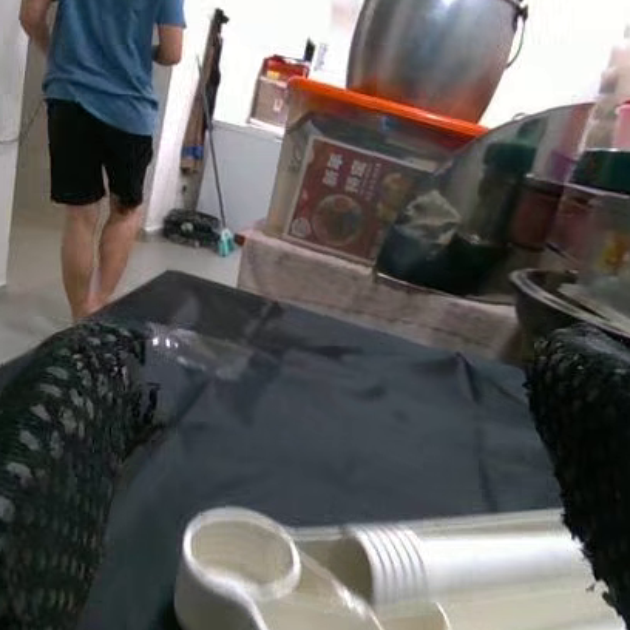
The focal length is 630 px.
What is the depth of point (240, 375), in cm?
54.3
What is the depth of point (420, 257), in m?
1.069
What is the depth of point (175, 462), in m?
0.399
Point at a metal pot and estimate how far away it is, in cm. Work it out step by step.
Location: (437, 22)
Endpoints: (361, 15), (508, 57)
Size in the image = √((508 − 361)² + (57 − 15)²) = 153 px
True size ≈ 26.9 cm
Distance from the camera = focal length × true size ÷ size in the image = 630 × 26.9 ÷ 153 = 110.8 cm
